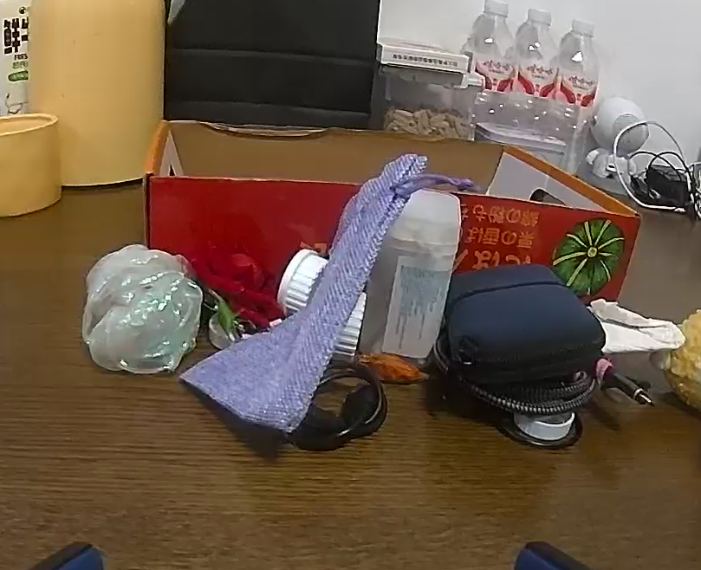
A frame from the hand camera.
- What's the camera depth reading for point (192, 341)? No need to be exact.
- Approximately 13 inches.
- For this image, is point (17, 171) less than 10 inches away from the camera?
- No.
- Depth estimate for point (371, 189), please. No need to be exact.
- Approximately 12 inches.
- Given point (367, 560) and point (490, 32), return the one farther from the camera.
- Point (490, 32).
